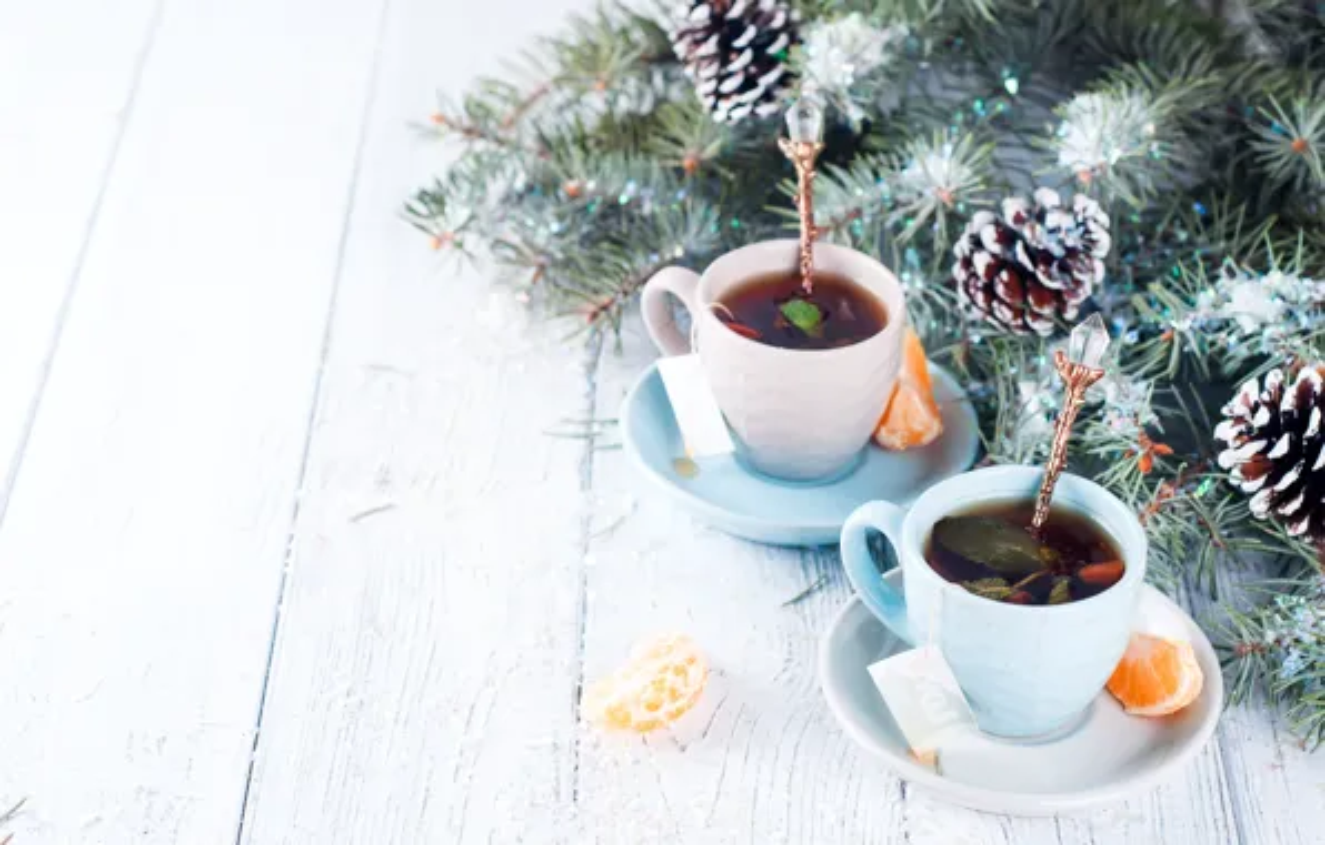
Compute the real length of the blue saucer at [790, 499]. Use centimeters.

13.7

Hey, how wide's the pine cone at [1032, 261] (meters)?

0.056

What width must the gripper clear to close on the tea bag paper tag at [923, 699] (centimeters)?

2.6

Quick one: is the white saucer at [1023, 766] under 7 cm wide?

no

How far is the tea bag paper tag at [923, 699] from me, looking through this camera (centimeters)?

85.4

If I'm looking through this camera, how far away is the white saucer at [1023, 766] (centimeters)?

86.1

